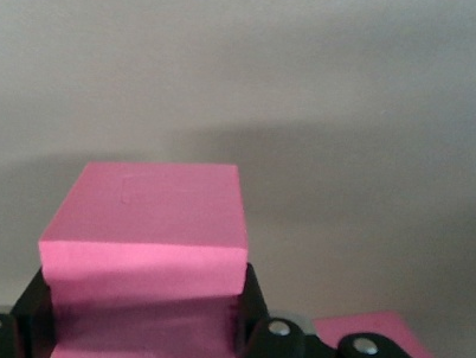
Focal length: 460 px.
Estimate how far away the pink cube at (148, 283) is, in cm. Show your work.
Actual size ~ 5.9 cm
Opposite edges: (48, 282), (243, 285)
Size in pixels = sqrt((243 - 48)**2 + (285 - 282)**2) = 195 px
Distance from the camera = focal length * actual size / size in pixels = 460 * 5.9 / 195 = 13.9 cm
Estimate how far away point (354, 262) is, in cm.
30.4
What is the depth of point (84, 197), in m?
0.156
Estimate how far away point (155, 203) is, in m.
0.152
